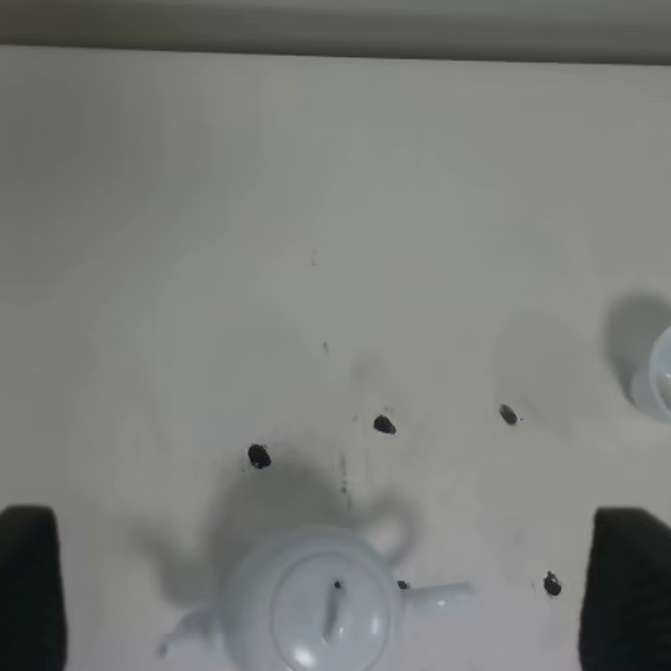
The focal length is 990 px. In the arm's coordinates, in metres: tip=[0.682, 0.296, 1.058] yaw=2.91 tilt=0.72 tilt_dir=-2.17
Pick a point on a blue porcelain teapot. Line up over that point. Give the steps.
Blue porcelain teapot: at (304, 639)
Going straight down, the gripper lands at: (75, 562)
Gap right in the image ≈ 0.078 m
Gap up in the image ≈ -0.029 m
Image right, in the arm's axes = (cos(yaw), sin(yaw)) = (cos(2.91), sin(2.91)) = (-0.973, 0.230)
Image up, in the arm's axes = (-sin(yaw), cos(yaw)) = (-0.230, -0.973)
Move = gap right × image right + gap up × image up = 0.078 × (-0.973, 0.230) + (-0.029) × (-0.230, -0.973) = (-0.069, 0.046) m
Target = tip + move = (0.682, 0.296) + (-0.069, 0.046) = (0.613, 0.342) m
Distance to move = √((-0.069)² + 0.046²) = 0.083 m
Already lined up (within 0.02 m)? 0.083 ≥ 0.02, so no
